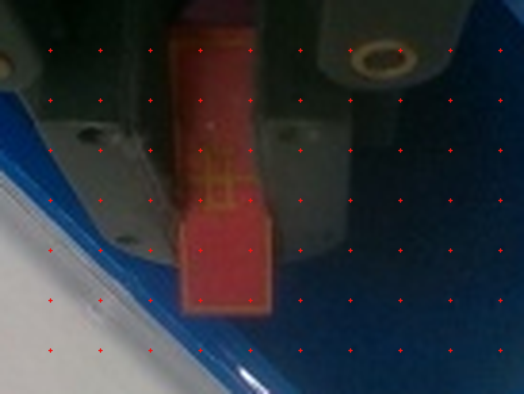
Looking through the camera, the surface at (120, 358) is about 16.2 cm away.
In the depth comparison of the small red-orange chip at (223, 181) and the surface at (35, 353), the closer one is the small red-orange chip at (223, 181).
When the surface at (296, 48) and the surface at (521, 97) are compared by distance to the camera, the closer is the surface at (296, 48).
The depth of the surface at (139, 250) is 10.8 cm.
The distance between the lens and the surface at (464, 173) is 12.4 cm.
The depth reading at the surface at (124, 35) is 7.8 cm.
